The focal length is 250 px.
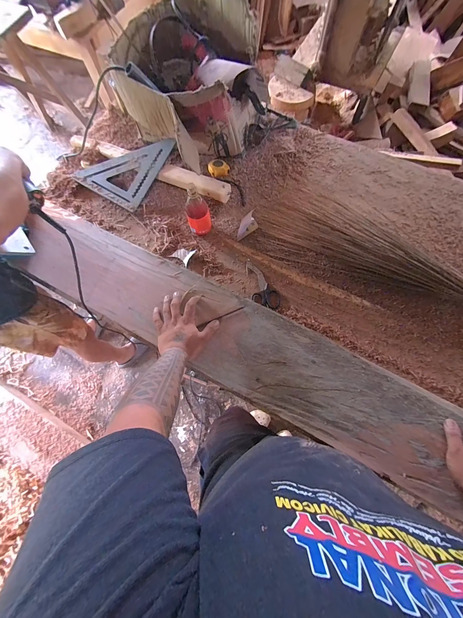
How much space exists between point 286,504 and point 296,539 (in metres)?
0.04

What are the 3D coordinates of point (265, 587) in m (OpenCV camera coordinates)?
(0.020, 0.161, 0.145)

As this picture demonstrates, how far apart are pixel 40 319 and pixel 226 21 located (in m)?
1.15

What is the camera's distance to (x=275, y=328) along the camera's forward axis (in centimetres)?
64.8

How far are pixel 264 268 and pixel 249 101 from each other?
0.56m

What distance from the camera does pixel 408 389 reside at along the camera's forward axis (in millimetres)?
600

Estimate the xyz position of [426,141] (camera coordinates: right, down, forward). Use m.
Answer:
(1.553, -1.337, 2.005)

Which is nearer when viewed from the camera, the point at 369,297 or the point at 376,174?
the point at 369,297

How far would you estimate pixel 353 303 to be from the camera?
2.517ft

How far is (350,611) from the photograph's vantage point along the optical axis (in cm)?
14.3

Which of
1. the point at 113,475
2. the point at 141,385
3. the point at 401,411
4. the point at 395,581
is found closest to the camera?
the point at 395,581

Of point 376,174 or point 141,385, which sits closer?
point 141,385

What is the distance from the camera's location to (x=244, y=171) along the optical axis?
2.963 feet

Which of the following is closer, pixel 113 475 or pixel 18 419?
pixel 113 475

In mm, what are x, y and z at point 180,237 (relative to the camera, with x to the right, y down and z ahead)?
(-173, -241, 842)

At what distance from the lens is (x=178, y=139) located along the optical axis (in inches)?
26.14

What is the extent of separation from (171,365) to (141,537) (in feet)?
1.11

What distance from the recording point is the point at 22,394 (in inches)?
55.30

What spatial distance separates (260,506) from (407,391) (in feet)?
1.78

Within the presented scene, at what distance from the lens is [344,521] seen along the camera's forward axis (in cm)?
21.3

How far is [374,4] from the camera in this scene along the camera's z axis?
1618 millimetres

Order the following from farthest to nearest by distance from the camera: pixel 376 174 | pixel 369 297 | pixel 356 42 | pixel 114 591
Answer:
pixel 356 42 → pixel 376 174 → pixel 369 297 → pixel 114 591

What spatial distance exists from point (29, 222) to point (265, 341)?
0.78m
